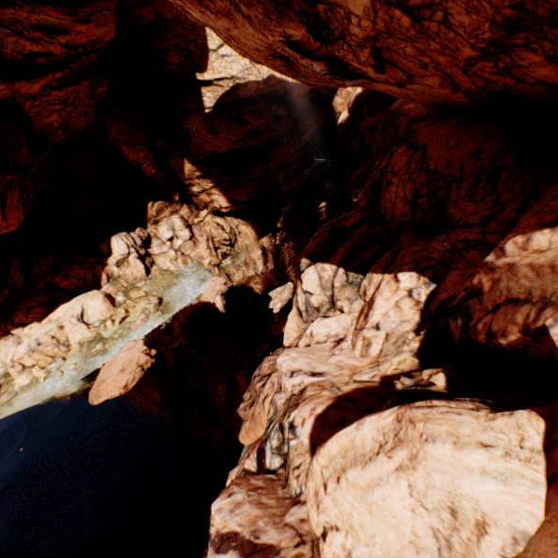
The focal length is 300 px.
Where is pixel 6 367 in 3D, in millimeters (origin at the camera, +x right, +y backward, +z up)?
(-20495, -22527, -6648)

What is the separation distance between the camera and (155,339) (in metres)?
22.3

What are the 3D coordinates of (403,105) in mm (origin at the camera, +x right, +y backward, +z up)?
(15953, -37669, 22156)

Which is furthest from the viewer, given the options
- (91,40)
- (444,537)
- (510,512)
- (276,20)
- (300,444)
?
(91,40)

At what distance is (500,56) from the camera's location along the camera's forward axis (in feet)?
22.7

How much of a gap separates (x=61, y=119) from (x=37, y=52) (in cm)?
697

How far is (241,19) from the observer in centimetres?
1088

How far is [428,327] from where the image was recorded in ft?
26.0

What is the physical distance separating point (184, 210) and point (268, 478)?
27.3 meters

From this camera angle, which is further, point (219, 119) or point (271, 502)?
point (219, 119)

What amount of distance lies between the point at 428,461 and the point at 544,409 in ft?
5.42

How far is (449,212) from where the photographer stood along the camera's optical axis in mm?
9184

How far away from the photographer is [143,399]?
1723 cm

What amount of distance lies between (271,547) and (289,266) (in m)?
21.4

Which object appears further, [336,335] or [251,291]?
[251,291]

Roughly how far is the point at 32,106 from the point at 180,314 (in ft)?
57.0

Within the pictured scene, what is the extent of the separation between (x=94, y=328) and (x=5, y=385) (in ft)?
22.2

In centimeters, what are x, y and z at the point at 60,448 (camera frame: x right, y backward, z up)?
(-1163, -1599, -899)

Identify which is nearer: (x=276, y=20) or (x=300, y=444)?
(x=300, y=444)

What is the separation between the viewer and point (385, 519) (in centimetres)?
309

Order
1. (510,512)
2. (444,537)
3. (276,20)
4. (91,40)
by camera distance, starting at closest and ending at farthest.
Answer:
(510,512), (444,537), (276,20), (91,40)

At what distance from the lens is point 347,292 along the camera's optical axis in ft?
37.5

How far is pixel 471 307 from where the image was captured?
5.74 metres
